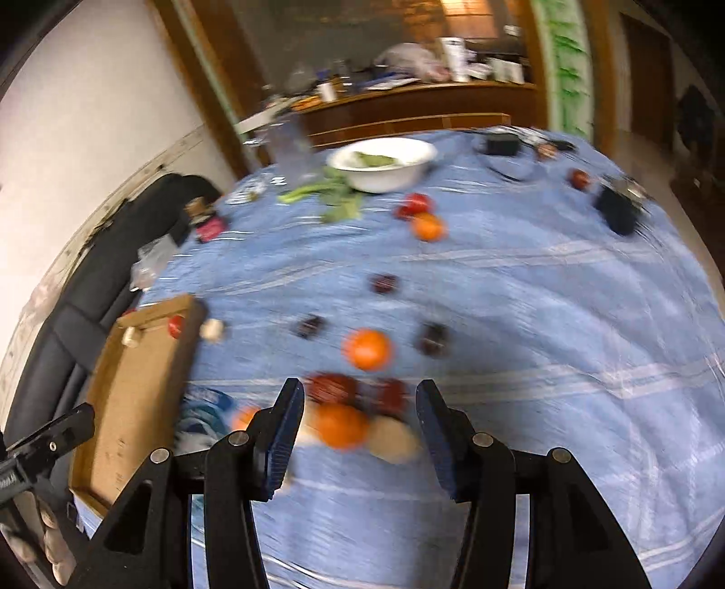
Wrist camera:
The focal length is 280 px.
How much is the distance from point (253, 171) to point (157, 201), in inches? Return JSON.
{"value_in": 24.6}
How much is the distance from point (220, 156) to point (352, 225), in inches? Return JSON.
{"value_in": 63.1}
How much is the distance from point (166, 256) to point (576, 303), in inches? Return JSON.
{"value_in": 39.4}
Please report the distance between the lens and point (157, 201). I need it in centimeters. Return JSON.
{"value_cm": 97.8}
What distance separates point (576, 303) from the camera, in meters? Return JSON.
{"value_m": 0.179}
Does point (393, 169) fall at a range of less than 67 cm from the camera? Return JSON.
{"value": true}
